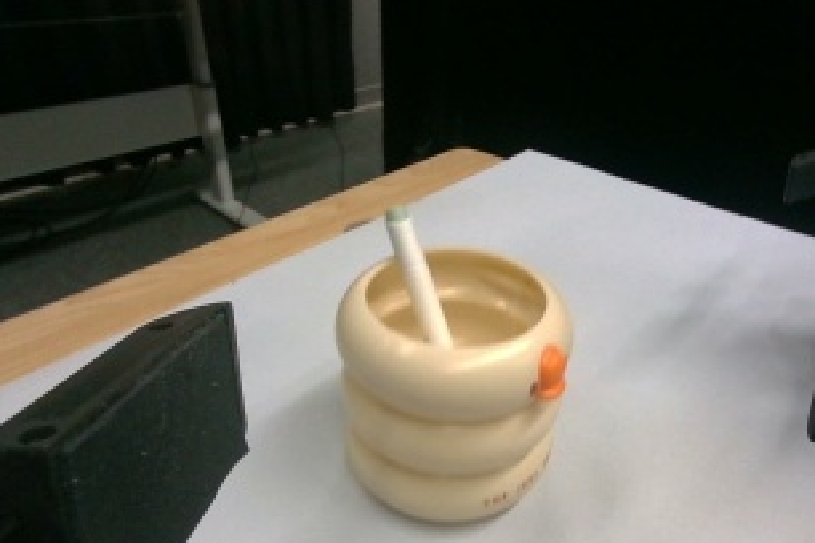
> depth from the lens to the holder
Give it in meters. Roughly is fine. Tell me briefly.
0.22 meters.
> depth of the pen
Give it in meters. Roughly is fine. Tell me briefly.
0.23 meters.
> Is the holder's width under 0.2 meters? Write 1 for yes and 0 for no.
1
